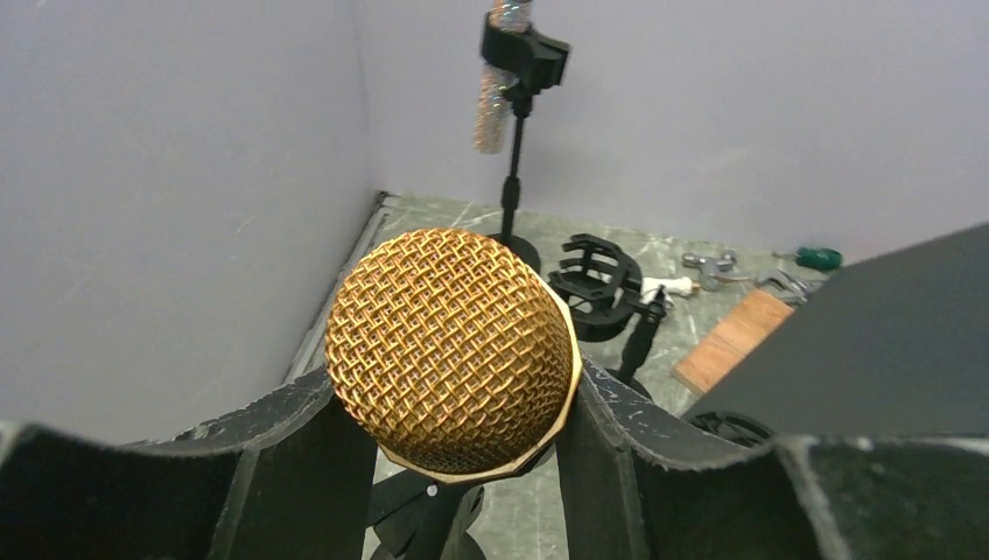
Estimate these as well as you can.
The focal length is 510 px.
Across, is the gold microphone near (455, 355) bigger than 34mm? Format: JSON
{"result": true}
